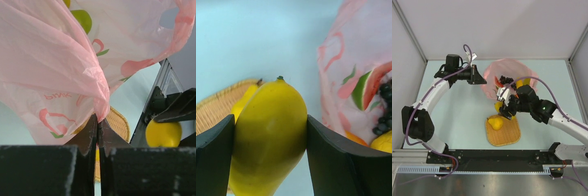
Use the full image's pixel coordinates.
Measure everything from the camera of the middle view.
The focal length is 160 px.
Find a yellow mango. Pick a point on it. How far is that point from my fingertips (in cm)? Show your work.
Where the fingertips would meet: pixel (270, 117), depth ≈ 14.9 cm
Yellow mango: pixel (269, 135), depth ≈ 11.0 cm
Ahead = object depth - fingertip depth = 11.0 - 14.9 = -3.9 cm
Right of the fingertips ≈ 0.0 cm
Down from the fingertips ≈ 0.8 cm
Distance = √(ahead² + right² + down²) = √((-3.9)² + 0.0² + 0.8²) = 4.0 cm
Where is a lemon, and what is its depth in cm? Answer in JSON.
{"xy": [388, 140], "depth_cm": 34.2}
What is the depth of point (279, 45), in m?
0.381
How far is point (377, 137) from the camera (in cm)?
37.3
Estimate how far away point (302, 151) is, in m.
0.127
